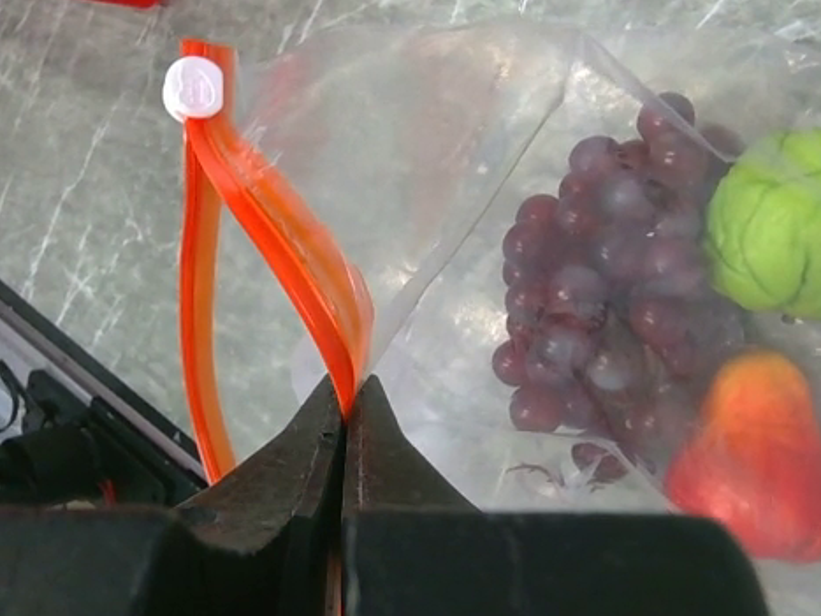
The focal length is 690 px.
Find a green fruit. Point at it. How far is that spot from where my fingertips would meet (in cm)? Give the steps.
Where the fingertips would meet: at (350, 388), depth: about 14.9 cm
Green fruit: at (813, 219), depth: about 23.4 cm
Forward = object depth - fingertip depth = 23.4 - 14.9 = 8.5 cm
Right of the fingertips: about 15.5 cm
Down from the fingertips: about -4.7 cm
Straight-line distance = sqrt(forward^2 + right^2 + down^2) = sqrt(8.5^2 + 15.5^2 + (-4.7)^2) = 18.3 cm
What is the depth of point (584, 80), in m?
0.327
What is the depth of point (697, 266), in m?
0.268
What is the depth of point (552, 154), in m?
0.338
